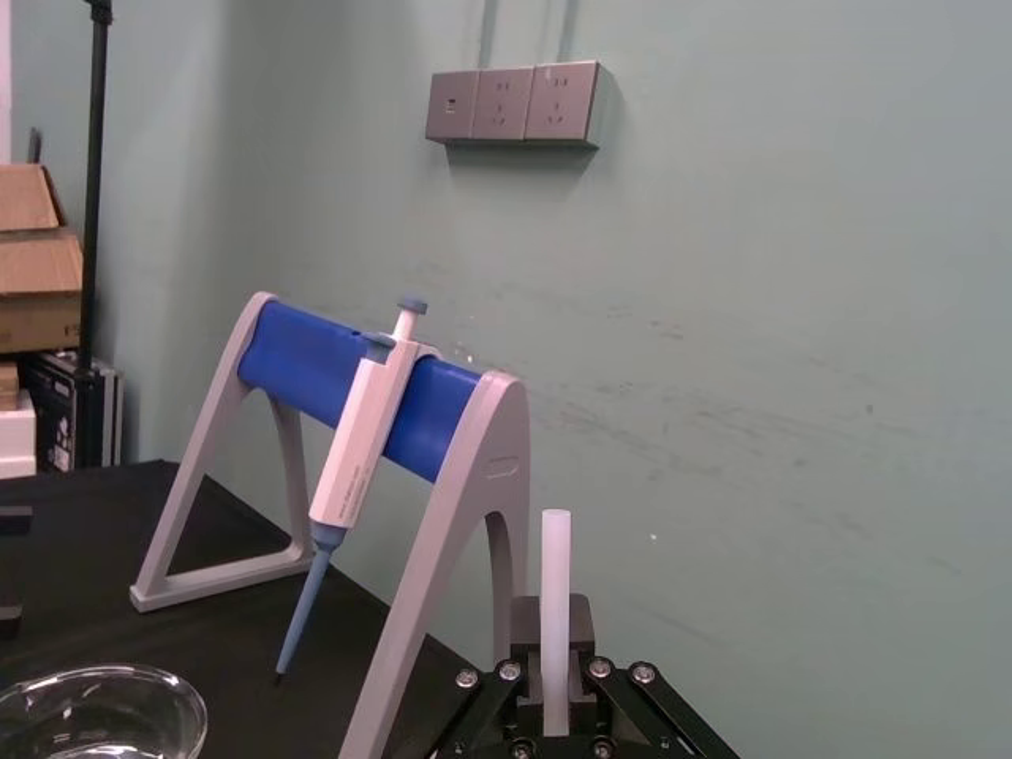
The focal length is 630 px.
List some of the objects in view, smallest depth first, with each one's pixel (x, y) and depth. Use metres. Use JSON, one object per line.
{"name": "clear glass bowl", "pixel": [109, 710], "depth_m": 0.287}
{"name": "blue pipette stand", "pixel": [462, 432], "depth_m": 0.348}
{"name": "pipette", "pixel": [380, 380], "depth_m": 0.373}
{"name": "power outlet", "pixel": [565, 106], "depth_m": 0.722}
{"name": "power outlet", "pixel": [503, 95], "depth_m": 0.774}
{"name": "power outlet", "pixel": [453, 95], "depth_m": 0.825}
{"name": "white box", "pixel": [18, 429], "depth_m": 1.458}
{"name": "white box", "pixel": [19, 467], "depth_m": 1.474}
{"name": "brown cardboard box", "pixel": [8, 370], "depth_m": 1.497}
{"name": "brown cardboard box", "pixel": [40, 258], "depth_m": 1.525}
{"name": "black box", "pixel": [48, 377], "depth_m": 1.560}

